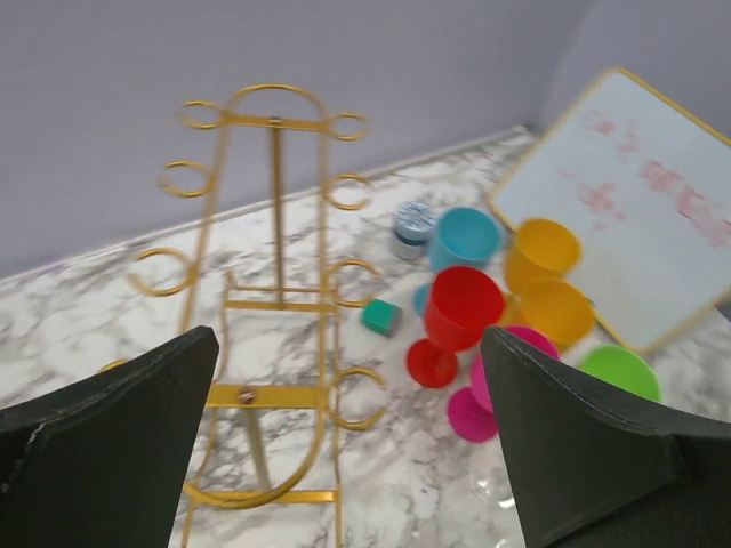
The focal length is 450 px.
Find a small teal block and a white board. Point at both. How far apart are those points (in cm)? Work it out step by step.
Small teal block: pixel (379, 316), depth ≈ 63.2 cm
White board: pixel (631, 171), depth ≈ 65.1 cm
Offset across the image ≈ 42.6 cm
Depth offset = 65.1 − 63.2 = 1.9 cm
Straight-line distance = √(offset across the image² + depth offset²) = √(42.6² + 1.9²) = 42.6 cm
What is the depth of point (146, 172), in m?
0.62
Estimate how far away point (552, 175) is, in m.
0.72
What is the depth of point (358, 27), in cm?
59.8
